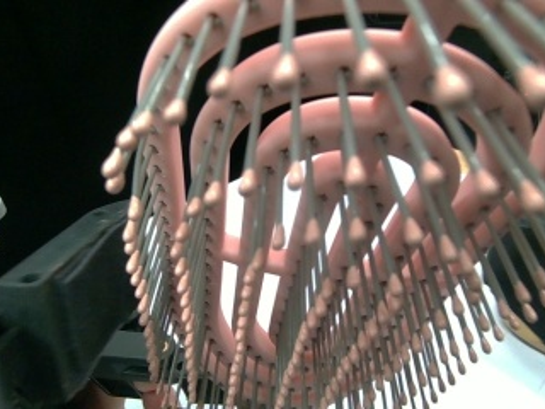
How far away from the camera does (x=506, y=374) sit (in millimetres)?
220

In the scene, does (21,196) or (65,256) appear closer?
(65,256)

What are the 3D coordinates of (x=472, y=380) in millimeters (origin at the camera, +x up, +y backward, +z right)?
(-108, -221, 123)

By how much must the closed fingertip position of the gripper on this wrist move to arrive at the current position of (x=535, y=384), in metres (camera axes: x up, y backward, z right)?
(-0.098, -0.100, 0.143)

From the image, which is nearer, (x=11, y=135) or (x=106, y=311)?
(x=106, y=311)

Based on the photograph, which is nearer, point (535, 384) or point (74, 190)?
point (535, 384)

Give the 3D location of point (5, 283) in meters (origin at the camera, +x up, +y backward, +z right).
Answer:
(-0.012, -0.059, -0.042)

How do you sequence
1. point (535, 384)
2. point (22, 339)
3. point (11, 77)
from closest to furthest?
point (22, 339), point (535, 384), point (11, 77)

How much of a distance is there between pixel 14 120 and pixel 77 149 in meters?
0.150

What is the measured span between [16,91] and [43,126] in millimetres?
97

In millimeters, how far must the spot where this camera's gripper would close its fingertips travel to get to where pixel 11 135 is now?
1076

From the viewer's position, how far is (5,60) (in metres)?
0.881

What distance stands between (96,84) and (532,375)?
3.433 feet

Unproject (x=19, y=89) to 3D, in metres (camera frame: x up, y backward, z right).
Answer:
(0.279, -0.910, -0.612)

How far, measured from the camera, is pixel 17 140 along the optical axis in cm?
94.6

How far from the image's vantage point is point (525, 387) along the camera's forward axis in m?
0.211

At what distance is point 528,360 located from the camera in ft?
0.738

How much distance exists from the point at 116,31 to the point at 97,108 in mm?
198

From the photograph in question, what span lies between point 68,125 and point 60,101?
0.061 meters

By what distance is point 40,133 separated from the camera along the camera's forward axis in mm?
956

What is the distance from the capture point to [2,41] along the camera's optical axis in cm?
86.7

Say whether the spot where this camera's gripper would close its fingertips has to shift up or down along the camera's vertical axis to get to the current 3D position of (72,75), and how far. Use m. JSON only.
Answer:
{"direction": "up", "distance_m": 0.330}

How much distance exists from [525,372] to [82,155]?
1.053m

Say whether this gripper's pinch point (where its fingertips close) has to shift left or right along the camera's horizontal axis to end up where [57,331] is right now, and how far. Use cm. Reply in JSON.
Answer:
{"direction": "left", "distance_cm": 4.9}

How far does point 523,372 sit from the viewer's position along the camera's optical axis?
8.63 inches

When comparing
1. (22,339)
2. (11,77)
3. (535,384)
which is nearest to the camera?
(22,339)

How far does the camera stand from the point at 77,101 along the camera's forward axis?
95.8 centimetres
